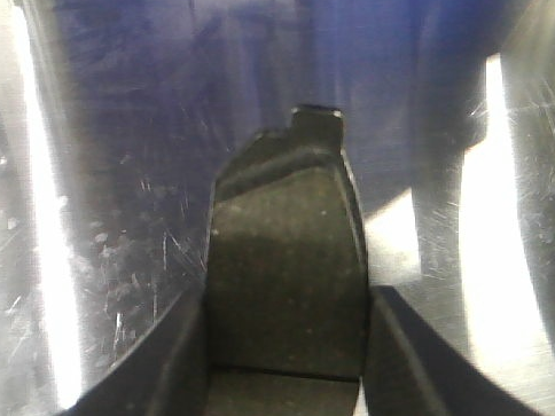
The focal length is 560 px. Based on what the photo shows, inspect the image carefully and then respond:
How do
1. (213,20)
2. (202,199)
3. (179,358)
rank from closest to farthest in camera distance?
(179,358), (202,199), (213,20)

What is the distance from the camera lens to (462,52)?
0.40 meters

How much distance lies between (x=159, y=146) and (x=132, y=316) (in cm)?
10.4

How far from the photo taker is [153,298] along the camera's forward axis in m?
0.30

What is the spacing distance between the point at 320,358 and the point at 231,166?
4.4 centimetres

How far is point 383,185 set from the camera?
347mm

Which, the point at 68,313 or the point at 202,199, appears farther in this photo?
the point at 202,199

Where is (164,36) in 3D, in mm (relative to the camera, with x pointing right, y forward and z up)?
(-76, 381, 117)

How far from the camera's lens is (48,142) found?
0.34m

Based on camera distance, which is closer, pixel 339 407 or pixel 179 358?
pixel 179 358

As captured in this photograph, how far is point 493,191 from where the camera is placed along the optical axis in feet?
1.16

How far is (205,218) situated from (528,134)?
0.22 m

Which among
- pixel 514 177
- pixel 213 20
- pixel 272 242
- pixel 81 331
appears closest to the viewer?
pixel 272 242

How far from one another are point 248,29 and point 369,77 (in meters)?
0.09

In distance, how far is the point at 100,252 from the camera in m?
0.31

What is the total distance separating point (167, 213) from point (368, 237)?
0.12 meters

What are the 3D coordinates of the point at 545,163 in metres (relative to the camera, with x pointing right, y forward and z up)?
(0.175, 0.367, 0.029)

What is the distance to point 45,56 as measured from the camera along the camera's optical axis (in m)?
0.36

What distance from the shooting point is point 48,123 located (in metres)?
0.34

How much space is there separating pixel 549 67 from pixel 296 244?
0.37m

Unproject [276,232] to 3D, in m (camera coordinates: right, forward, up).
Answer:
(0.000, 0.110, -0.005)

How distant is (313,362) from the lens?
0.393ft
